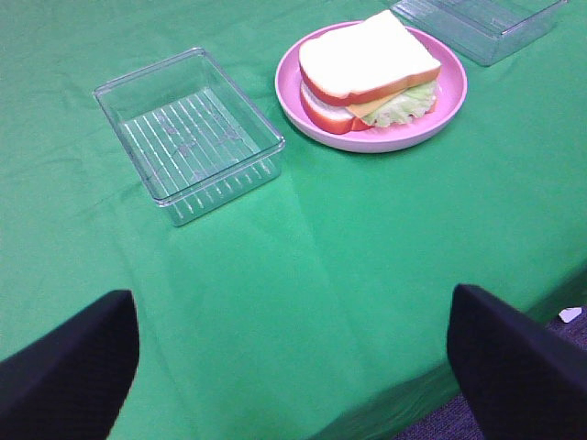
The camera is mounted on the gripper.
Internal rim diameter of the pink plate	20.0cm
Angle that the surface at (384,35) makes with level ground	2 degrees
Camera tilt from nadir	35 degrees
